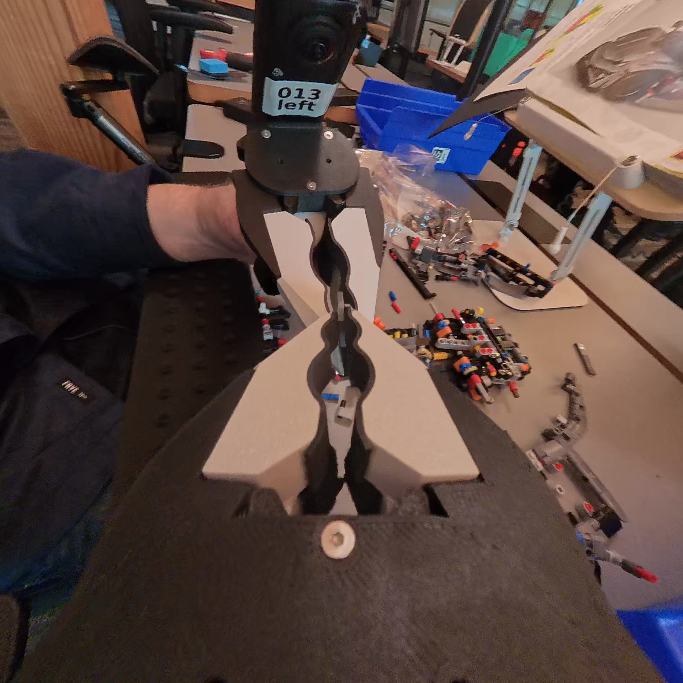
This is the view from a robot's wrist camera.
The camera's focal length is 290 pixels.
In terms of distance to the camera, between the spot at pixel x=371, y=91 and the spot at pixel x=354, y=209 the larger belongs to the spot at pixel x=371, y=91.
The camera sees the spot at pixel x=132, y=320 at a depth of 352 mm.
The depth of the spot at pixel x=560, y=94 is 343 mm.
